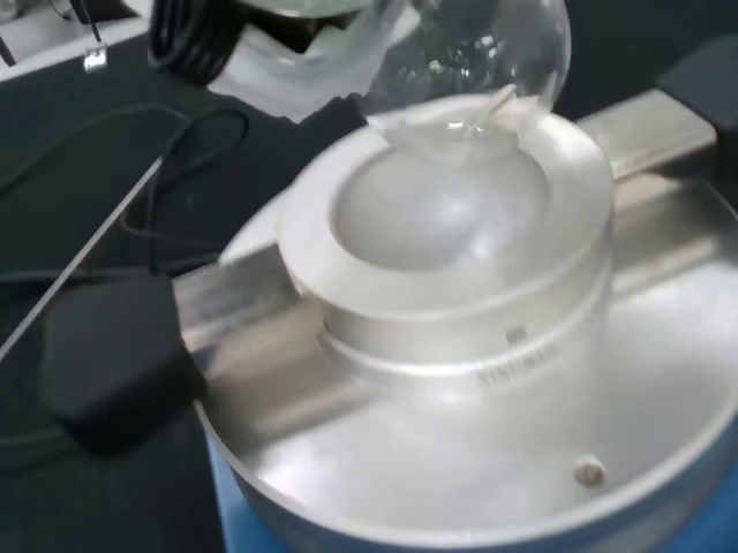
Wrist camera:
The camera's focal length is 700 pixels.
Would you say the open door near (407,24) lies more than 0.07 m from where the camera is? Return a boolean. Not visible.
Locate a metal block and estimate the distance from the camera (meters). (445,248), 0.17 m
